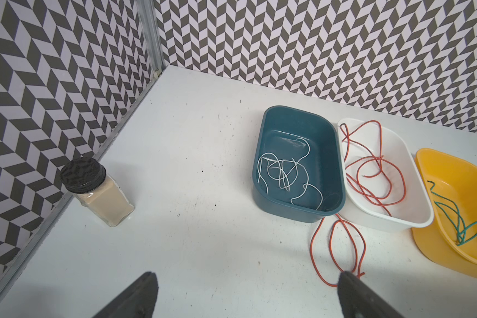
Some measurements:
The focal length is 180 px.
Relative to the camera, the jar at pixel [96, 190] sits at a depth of 25.1cm.
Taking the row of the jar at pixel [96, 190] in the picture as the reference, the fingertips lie below it.
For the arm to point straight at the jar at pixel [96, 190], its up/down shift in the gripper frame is 4.7cm down.
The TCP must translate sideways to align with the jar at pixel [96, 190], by 19.1cm left.
